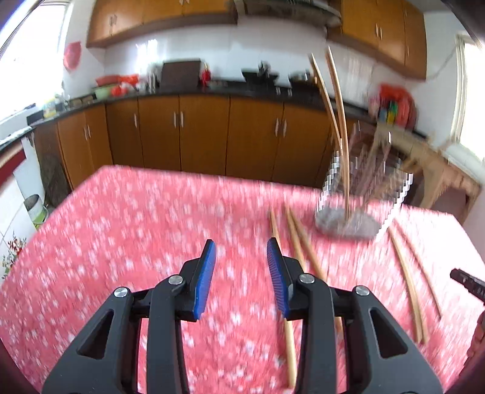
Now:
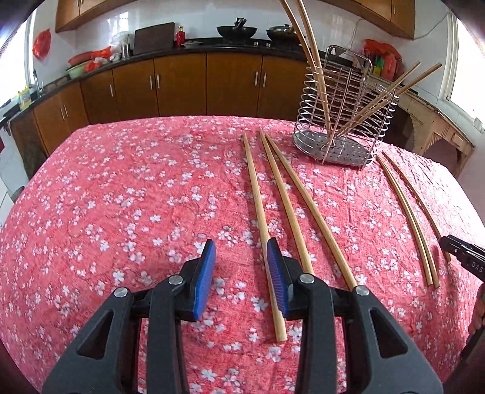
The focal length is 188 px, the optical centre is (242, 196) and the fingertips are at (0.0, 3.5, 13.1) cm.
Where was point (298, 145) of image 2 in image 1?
[318, 222]
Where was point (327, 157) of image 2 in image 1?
[343, 235]
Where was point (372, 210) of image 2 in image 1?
[376, 281]
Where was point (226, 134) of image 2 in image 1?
[255, 207]
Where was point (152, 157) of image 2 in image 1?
[187, 223]
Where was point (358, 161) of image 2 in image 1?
[369, 233]
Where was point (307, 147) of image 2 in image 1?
[326, 223]
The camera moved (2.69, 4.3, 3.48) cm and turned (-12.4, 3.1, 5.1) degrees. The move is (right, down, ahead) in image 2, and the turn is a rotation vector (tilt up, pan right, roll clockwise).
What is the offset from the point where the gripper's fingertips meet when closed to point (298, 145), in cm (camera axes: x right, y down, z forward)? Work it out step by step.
Same point in image 1: (318, 222)
Lens distortion: too large to triangulate
Depth ~ 24.9 cm
Right of the camera ~ 8.0 cm
Down from the camera ~ -7.2 cm
Offset = (right, down, depth) - fingertips = (8.0, -7.2, 24.9) - (0.0, 3.5, 13.1) = (8.0, -10.7, 11.8) cm
Would closing now pinch that exact spot? no
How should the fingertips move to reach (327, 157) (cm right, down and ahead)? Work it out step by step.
Same point in image 1: (343, 235)
Lens distortion: too large to triangulate
Depth ~ 24.0 cm
Right of the camera ~ 12.1 cm
Down from the camera ~ -5.5 cm
Offset = (right, down, depth) - fingertips = (12.1, -5.5, 24.0) - (0.0, 3.5, 13.1) = (12.1, -9.0, 10.9) cm
Would closing now pinch that exact spot? no
